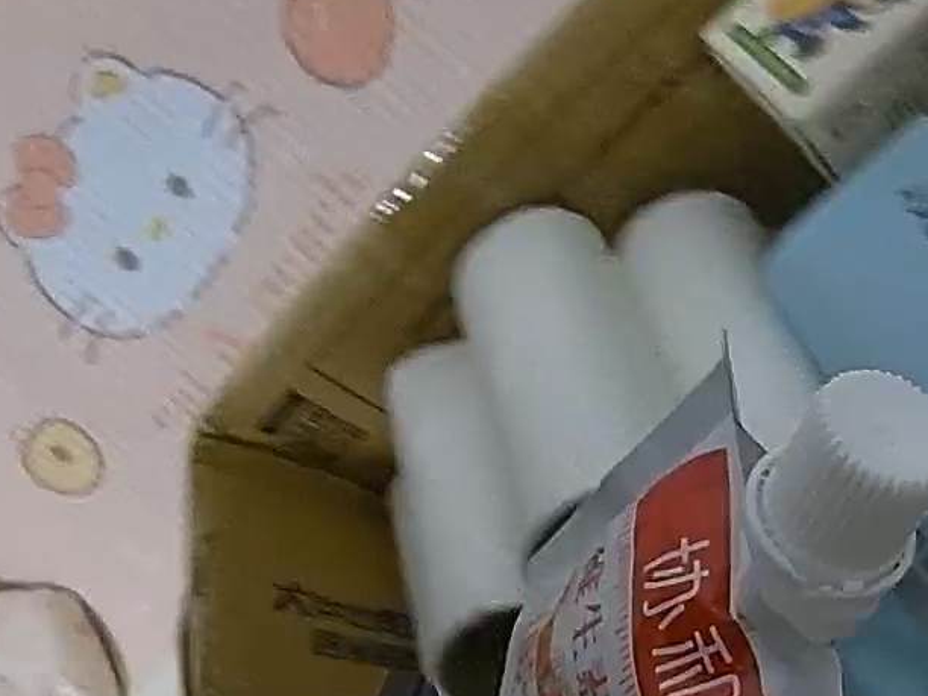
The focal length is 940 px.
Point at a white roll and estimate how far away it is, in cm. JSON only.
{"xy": [551, 310], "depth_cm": 17.4}
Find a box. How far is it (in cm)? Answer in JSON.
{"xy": [912, 2], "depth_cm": 14.1}
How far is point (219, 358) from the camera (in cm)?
51.3
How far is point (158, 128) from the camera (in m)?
0.44
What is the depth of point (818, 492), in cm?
8.0
